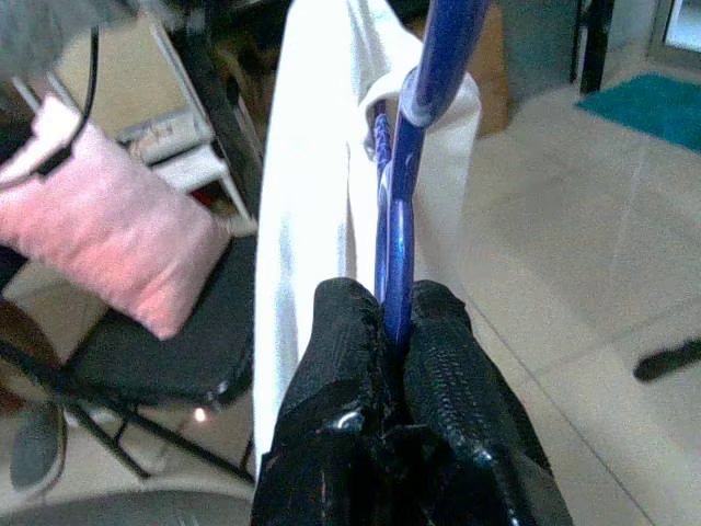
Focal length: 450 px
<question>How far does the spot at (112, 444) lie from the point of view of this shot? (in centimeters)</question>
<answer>approx. 87.0 centimeters</answer>
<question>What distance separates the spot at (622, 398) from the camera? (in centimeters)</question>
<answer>approx. 81.7 centimeters</answer>
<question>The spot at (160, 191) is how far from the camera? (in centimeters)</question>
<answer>approx. 77.7 centimeters</answer>
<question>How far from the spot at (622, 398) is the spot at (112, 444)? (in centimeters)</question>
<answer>approx. 98.3 centimeters</answer>
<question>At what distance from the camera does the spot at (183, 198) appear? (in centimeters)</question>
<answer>approx. 82.1 centimeters</answer>
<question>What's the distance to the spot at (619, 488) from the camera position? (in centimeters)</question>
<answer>approx. 72.3 centimeters</answer>
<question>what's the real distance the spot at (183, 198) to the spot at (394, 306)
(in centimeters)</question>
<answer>approx. 82.0 centimeters</answer>
